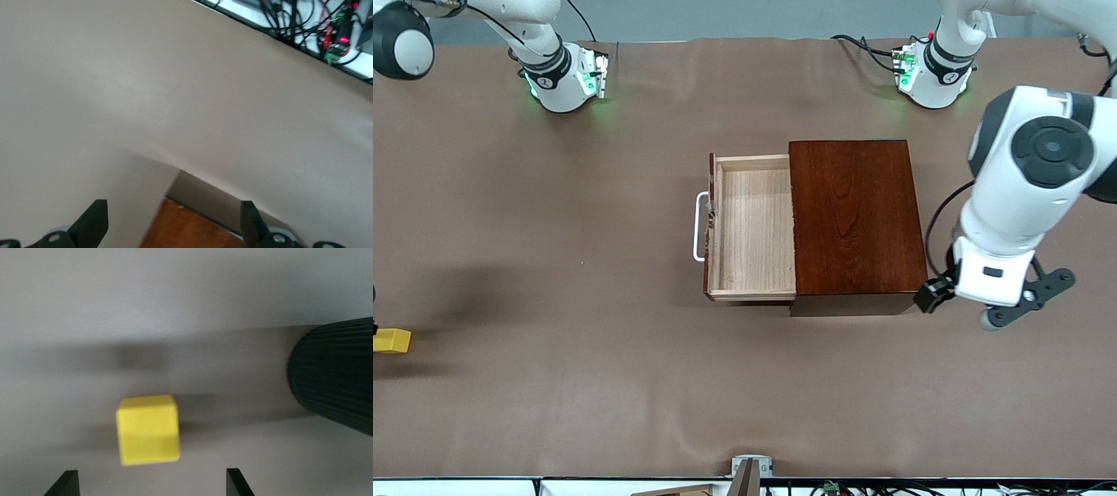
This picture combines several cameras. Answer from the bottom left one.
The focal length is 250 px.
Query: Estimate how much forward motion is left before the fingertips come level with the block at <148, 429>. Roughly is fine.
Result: 5 cm
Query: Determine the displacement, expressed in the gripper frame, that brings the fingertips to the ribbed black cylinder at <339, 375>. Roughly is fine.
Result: 14 cm to the right / 6 cm up / 3 cm forward
